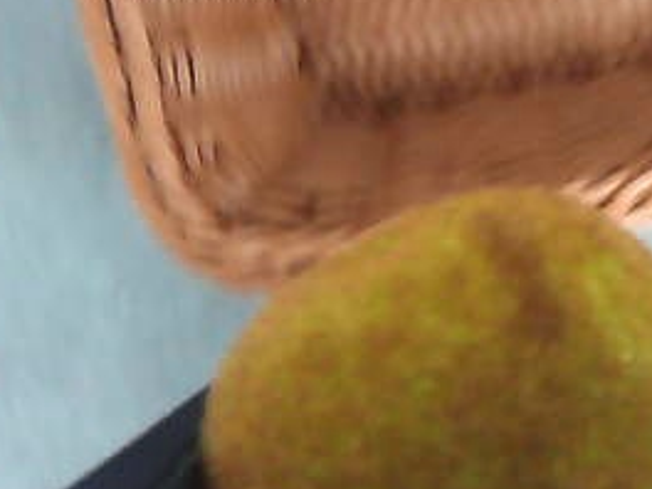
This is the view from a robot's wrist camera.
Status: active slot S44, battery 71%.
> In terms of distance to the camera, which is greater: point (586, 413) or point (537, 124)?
Point (537, 124)
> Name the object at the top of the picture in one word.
Basket
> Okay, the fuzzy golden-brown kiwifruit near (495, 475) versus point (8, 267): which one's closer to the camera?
The fuzzy golden-brown kiwifruit near (495, 475)
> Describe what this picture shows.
A blurry close-up shows a fuzzy greenish-brown fruit in front of a brown woven basket on a pale blue surface.
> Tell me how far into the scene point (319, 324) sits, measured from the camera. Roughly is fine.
About 107 millimeters
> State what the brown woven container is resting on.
The brown woven container is resting on a light blue surface.
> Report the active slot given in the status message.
Slot S44
